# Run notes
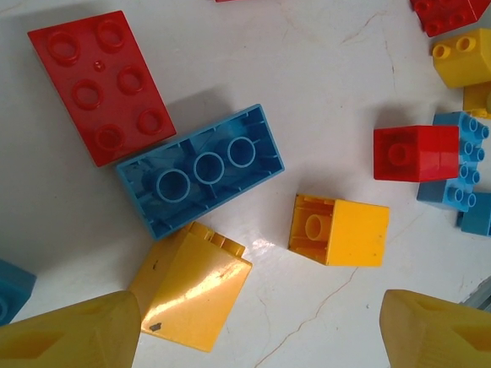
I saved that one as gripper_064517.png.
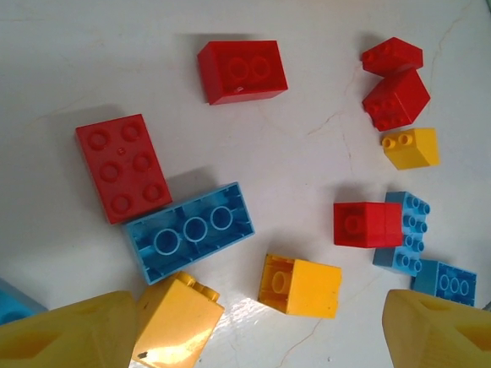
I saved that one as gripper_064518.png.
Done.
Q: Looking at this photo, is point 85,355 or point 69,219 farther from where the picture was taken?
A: point 69,219
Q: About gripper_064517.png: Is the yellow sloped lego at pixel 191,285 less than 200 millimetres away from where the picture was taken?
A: yes
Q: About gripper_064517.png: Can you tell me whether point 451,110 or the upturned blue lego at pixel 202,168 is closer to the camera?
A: the upturned blue lego at pixel 202,168
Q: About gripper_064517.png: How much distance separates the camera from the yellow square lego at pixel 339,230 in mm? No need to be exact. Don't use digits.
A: one hundred fifty-five millimetres
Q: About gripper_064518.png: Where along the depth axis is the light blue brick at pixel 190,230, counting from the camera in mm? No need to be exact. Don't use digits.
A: one hundred seventy-seven millimetres
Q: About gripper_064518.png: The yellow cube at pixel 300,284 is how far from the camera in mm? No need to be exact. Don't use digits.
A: one hundred ninety-two millimetres
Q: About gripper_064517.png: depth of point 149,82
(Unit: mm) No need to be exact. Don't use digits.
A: one hundred twenty-four millimetres
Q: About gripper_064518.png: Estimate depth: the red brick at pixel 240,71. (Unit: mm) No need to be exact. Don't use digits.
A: one hundred ninety-six millimetres
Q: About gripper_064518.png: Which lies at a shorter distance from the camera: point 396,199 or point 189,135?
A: point 189,135
